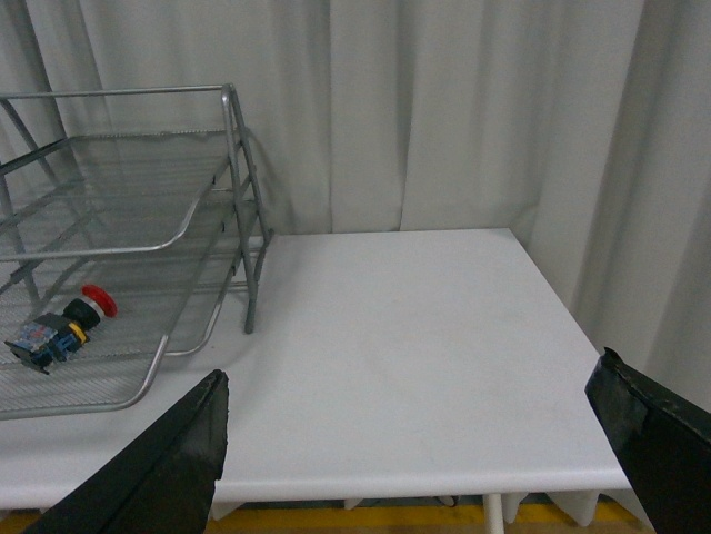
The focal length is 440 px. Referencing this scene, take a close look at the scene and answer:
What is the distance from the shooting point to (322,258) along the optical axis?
69.9cm

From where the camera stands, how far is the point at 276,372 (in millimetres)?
489

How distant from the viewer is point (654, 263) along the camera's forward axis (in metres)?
0.700

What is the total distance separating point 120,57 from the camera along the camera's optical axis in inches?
23.37

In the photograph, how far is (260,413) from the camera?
1.437ft

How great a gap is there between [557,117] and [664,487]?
658 mm

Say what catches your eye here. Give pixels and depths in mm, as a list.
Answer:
- button [58, 326]: 372 mm
- rack [179, 234]: 404 mm

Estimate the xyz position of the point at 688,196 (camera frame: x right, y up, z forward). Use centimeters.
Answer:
(49.2, 11.3, 64.9)

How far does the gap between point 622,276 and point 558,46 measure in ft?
1.295

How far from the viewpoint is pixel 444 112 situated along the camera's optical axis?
0.651 metres

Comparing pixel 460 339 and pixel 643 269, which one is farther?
pixel 643 269

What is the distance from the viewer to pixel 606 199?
27.99 inches

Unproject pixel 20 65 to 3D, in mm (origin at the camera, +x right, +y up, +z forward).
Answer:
(-461, 284, 602)

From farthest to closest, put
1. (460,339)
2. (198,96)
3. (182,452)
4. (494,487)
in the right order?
1. (198,96)
2. (460,339)
3. (494,487)
4. (182,452)

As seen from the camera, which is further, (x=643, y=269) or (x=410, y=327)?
(x=643, y=269)

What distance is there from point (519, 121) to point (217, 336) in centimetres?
52.5

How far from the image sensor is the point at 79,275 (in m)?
0.629

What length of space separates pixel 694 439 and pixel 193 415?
8.7cm
